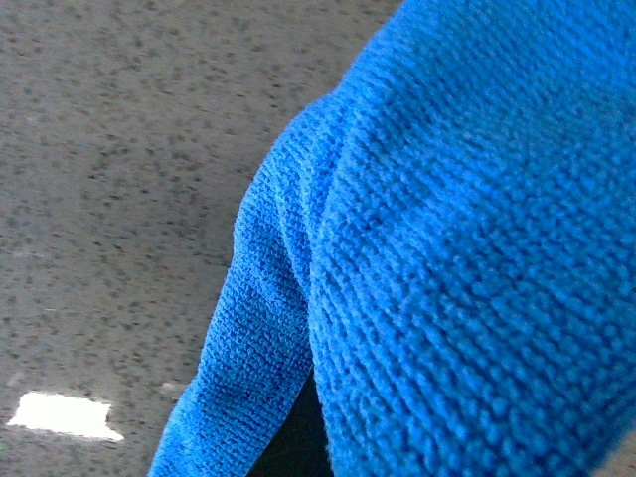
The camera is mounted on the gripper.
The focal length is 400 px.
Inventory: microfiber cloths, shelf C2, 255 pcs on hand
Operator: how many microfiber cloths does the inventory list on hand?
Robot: The inventory lists 255 pcs on hand.
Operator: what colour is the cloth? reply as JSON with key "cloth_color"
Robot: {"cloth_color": "blue"}
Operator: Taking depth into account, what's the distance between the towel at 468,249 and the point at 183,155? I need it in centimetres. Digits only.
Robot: 11.4
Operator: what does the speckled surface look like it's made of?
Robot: It looks like polished stone, something like granite or terrazzo.
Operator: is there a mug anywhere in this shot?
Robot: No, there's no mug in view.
